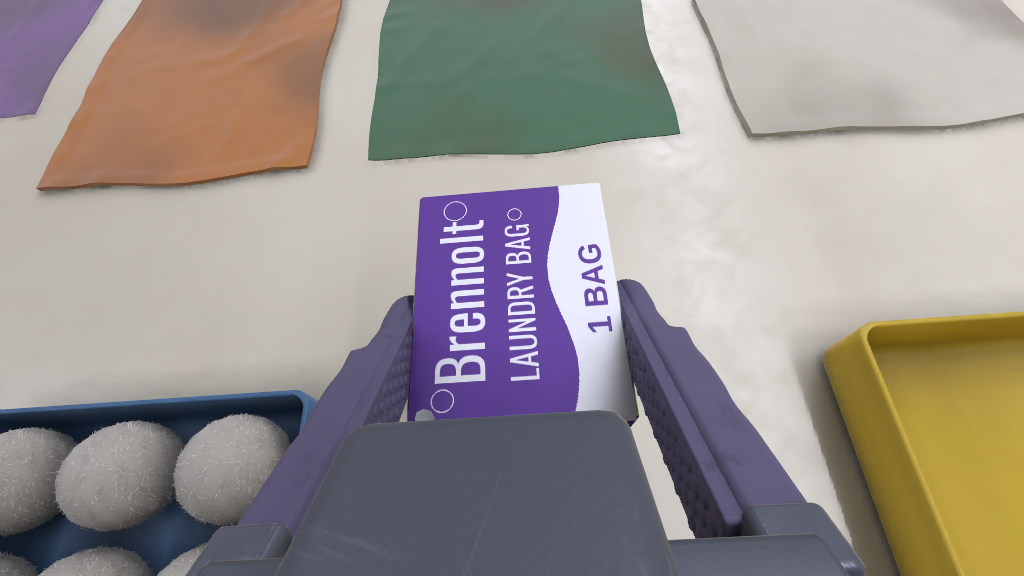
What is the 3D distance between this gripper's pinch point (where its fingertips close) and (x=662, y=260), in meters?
0.239

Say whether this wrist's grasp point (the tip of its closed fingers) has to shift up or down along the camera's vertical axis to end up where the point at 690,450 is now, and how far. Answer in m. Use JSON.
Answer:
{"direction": "down", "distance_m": 0.023}

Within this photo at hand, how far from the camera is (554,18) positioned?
52.0 cm

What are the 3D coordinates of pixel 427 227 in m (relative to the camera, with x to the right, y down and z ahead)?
(-0.030, -0.022, 0.162)

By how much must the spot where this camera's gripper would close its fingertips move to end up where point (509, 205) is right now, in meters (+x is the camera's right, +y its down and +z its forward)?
(-0.003, -0.037, -0.005)

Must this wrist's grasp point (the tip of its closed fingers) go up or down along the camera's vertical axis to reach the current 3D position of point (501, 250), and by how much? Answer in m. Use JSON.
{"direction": "up", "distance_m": 0.020}

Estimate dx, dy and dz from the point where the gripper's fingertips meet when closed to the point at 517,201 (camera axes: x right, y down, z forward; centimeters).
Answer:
(0.0, -3.9, -0.4)

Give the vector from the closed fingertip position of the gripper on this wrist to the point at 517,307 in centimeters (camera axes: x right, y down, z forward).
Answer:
(0.0, -0.1, -2.3)

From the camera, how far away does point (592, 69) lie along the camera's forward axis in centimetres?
47.9

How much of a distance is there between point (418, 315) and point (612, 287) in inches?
2.47

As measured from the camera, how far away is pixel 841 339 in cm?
30.7

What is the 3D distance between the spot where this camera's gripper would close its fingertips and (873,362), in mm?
243

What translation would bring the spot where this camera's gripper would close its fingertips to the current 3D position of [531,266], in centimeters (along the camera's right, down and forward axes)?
(0.4, -1.5, -1.7)

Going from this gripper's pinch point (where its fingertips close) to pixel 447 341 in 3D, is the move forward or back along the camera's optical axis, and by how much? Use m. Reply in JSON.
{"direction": "back", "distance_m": 0.027}

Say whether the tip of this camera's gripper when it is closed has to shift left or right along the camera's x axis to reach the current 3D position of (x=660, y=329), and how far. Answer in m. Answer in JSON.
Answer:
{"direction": "right", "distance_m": 0.039}

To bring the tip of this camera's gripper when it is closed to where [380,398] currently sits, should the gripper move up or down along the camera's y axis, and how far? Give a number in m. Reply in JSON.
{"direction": "down", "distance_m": 0.020}

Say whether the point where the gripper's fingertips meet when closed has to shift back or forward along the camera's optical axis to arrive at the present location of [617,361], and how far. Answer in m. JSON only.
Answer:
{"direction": "back", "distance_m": 0.034}

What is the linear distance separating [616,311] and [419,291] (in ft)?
0.210

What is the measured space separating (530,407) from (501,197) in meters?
0.076

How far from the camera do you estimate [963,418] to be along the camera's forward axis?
29.9 centimetres
